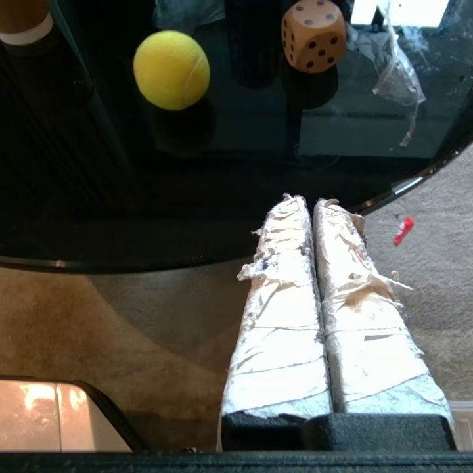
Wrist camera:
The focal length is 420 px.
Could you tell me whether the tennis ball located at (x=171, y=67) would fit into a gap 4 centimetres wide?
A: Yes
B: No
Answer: B
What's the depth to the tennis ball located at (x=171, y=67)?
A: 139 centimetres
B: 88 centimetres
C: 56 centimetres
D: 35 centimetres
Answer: D
